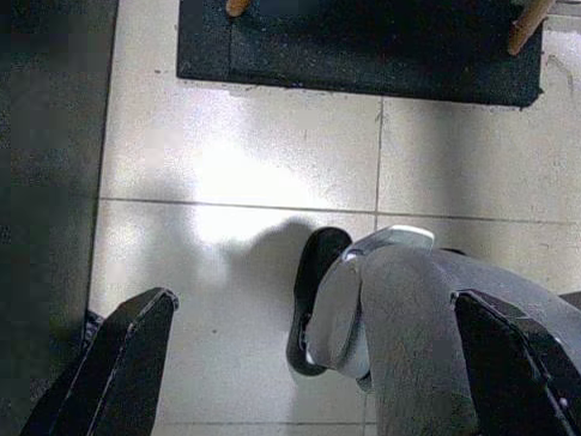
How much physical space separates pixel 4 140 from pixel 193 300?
315 mm

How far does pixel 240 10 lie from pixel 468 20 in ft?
0.918

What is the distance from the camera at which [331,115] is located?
62.2cm

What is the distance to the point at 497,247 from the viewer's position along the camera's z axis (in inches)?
25.78

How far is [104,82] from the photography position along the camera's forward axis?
0.564 metres

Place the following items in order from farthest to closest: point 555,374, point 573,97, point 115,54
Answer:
point 573,97 > point 115,54 > point 555,374

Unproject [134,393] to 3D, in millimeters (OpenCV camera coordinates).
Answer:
(-27, 31, 84)

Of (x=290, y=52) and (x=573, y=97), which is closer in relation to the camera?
(x=290, y=52)

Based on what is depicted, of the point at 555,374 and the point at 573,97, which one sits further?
the point at 573,97

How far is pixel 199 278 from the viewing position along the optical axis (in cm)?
60.7

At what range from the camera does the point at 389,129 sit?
2.072 feet

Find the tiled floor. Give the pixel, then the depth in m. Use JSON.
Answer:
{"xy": [243, 161], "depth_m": 0.611}

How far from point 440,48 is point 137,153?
39.1cm

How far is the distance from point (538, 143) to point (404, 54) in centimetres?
22.0

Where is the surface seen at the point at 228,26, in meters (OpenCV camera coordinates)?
(-0.073, -0.223, 0.584)

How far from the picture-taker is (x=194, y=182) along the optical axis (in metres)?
0.604

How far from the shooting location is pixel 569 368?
0.079 meters

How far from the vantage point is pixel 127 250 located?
1.952 ft
